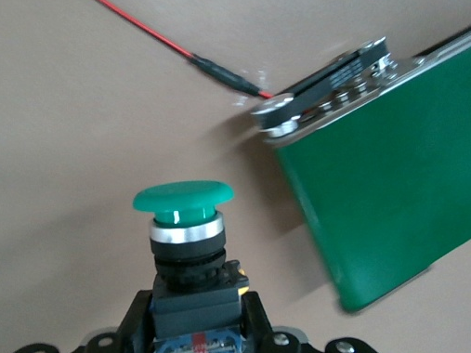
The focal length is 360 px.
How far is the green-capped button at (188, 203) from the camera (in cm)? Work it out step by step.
True span ≈ 3.6 cm
Opposite edges: (139, 210), (232, 197)
Span in pixels = √((232 - 139)² + (210 - 197)²) = 94 px
Depth = focal length × true span / span in pixels = 360 × 3.6 / 94 = 13.8 cm
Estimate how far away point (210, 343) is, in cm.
13.3
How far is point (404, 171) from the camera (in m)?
0.260
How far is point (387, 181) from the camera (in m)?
0.259
